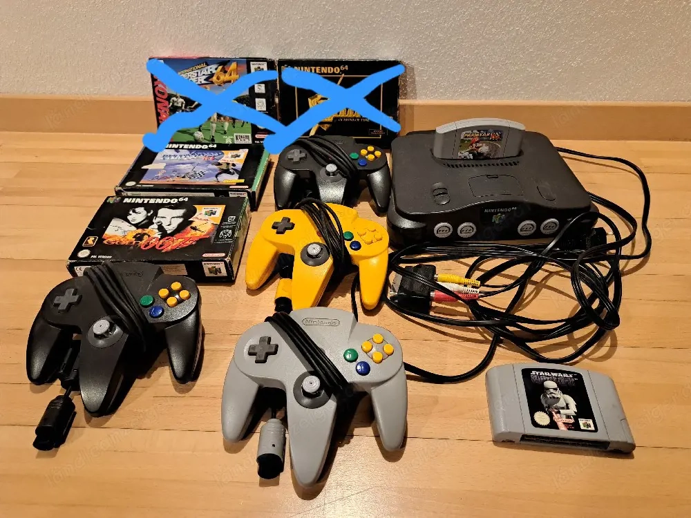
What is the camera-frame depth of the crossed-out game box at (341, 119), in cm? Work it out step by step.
Edges: (279, 103), (398, 103)
Actual span across the view ≈ 18.6 cm
Span in the image = 398 - 279 = 119 px
Focal length ≈ 480 px
Depth = focal length × actual span / span in the image = 480 × 18.6 / 119 = 75.0 cm
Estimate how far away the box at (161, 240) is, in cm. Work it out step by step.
Edges: (81, 234), (245, 242)
Actual span across the view ≈ 20.4 cm
Span in the image = √((245 - 81)² + (242 - 234)²) = 164 px
Depth = focal length × actual span / span in the image = 480 × 20.4 / 164 = 59.7 cm
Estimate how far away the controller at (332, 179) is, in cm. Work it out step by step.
Edges: (274, 173), (391, 179)
Actual span across the view ≈ 16.0 cm
Span in the image = √((391 - 274)² + (179 - 173)²) = 117 px
Depth = focal length × actual span / span in the image = 480 × 16.0 / 117 = 65.6 cm
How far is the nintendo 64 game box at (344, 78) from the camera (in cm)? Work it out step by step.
Edges: (279, 103), (399, 103)
Actual span across the view ≈ 18.7 cm
Span in the image = 399 - 279 = 120 px
Depth = focal length × actual span / span in the image = 480 × 18.7 / 120 = 74.8 cm
